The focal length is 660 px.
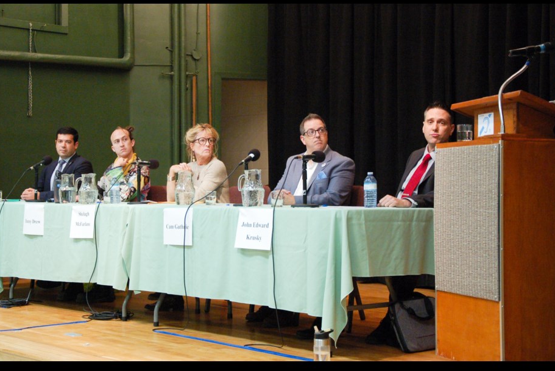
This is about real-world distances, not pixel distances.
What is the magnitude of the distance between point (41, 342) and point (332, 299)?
1364 millimetres

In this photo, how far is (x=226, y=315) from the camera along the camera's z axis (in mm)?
3787

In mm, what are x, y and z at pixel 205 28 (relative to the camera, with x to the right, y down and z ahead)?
(-723, -1571, 6645)

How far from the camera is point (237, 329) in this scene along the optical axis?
3.37 m

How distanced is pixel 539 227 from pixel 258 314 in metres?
1.65

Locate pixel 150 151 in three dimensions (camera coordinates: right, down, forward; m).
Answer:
(-1.26, -0.34, 6.57)

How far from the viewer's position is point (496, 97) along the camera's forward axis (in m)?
2.49

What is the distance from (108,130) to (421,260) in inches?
172

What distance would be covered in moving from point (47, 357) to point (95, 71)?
4199 millimetres

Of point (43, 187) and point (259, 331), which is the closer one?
point (259, 331)

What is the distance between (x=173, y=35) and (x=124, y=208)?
3.56 metres

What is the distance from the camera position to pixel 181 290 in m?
3.14

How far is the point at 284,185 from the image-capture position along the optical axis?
3984mm

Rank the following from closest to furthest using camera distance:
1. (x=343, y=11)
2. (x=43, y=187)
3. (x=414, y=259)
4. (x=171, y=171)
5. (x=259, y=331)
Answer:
(x=414, y=259), (x=259, y=331), (x=171, y=171), (x=43, y=187), (x=343, y=11)

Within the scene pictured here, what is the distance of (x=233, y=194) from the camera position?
164 inches

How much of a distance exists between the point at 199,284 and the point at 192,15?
418 centimetres

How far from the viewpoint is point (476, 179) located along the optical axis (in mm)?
2473

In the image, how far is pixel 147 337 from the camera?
3144 millimetres

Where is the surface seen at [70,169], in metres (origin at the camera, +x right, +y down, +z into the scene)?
(-1.46, -0.11, 4.66)

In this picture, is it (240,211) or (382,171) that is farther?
(382,171)

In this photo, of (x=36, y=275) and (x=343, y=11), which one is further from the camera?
(x=343, y=11)

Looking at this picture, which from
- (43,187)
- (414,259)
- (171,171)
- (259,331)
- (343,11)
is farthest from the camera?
(343,11)

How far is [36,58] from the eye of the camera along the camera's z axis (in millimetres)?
5951
